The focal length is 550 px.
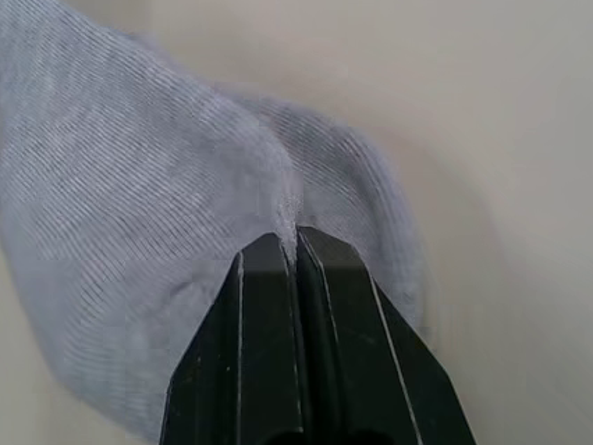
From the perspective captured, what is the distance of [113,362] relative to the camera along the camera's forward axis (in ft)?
0.39

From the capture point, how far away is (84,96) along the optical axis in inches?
5.32

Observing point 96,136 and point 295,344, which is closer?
point 295,344

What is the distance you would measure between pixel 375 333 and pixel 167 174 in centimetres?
7.1

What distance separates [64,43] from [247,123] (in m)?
0.06

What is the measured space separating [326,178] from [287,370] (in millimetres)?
60

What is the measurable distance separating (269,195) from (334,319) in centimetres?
4.2

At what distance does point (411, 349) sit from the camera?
0.07m

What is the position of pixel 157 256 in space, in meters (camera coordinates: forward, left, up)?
(0.119, 0.030, -0.007)

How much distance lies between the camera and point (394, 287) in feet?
0.36

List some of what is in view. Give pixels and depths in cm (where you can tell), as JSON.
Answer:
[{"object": "grey socks", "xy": [127, 221], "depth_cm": 12.4}, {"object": "table", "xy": [539, 67]}]

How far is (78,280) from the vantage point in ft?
0.40

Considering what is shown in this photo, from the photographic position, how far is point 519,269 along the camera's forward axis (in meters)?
0.12

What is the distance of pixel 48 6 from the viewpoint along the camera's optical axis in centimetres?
14.6

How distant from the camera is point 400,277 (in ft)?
0.36

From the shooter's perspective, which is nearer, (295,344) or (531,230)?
(295,344)

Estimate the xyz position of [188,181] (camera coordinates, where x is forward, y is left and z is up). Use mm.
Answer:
(120, 24, 9)
